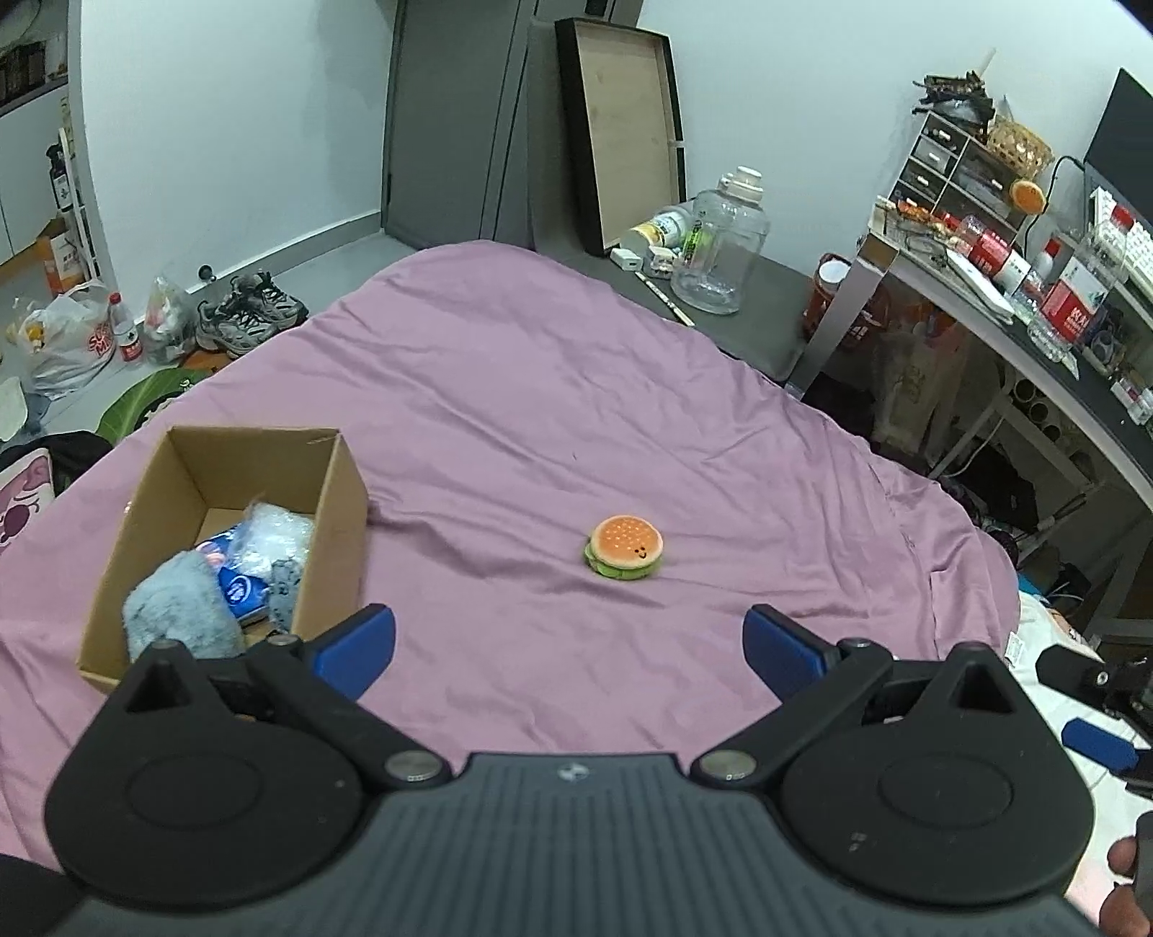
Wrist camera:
Query: Report the depth value at the burger toy @ (x=625, y=546). Measure in centimeters. Number only.
Result: 39
Query: What's the actual width across the burger toy @ (x=625, y=546)? Measure in centimeters. Number only.
Result: 6
Query: Could you work out the distance between the burger toy @ (x=625, y=546) and the cardboard box @ (x=215, y=548)? Measure in centimeters. Number only.
Result: 31
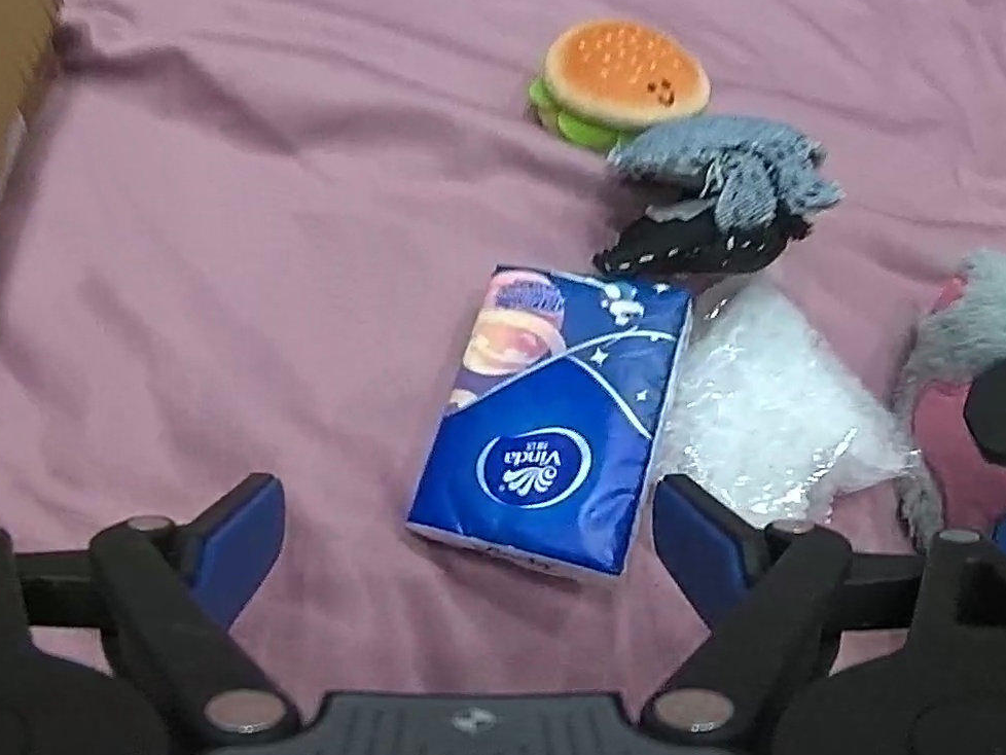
Query: Report the depth value at the grey knitted cloth @ (x=725, y=159). Measure in centimeters. Number only.
Result: 19
Query: Could you work out the distance between the blue tissue pack @ (x=547, y=417) and the grey knitted cloth @ (x=725, y=159)? Measure in centimeters. Number only.
Result: 8
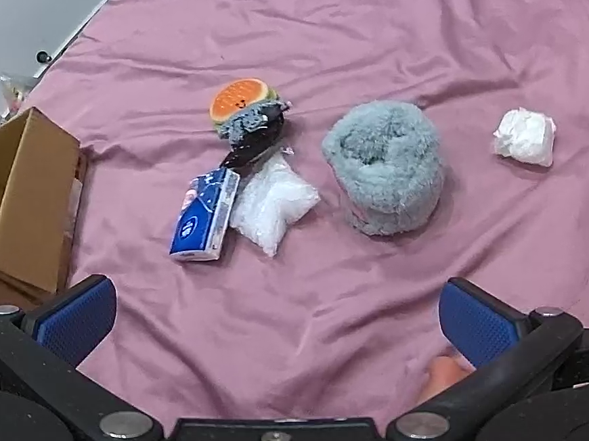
Query: Report the depth value at the blue tissue pack @ (x=204, y=216). Measure in centimeters. Number only.
Result: 38
Query: Could you work out the distance between the blue tissue pack @ (x=204, y=216) and the white crumpled wad @ (x=524, y=135)? Measure in centimeters. Number only.
Result: 24
